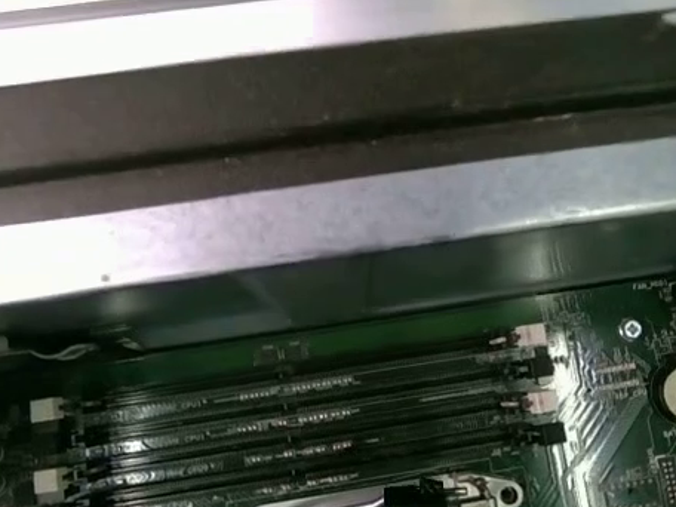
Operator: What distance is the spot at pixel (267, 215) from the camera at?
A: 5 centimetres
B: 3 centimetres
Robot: A: 5 centimetres
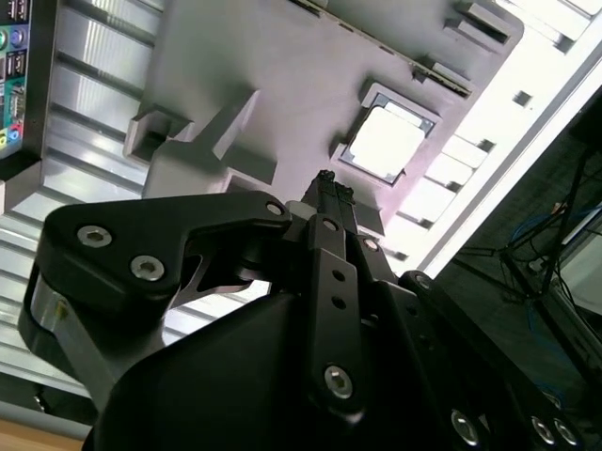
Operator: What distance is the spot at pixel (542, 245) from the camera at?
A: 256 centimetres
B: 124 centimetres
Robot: B: 124 centimetres
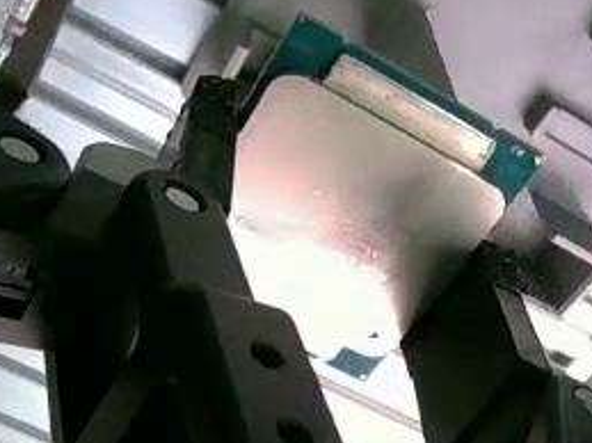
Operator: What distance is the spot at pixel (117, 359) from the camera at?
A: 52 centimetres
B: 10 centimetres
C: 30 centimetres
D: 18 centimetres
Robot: B: 10 centimetres
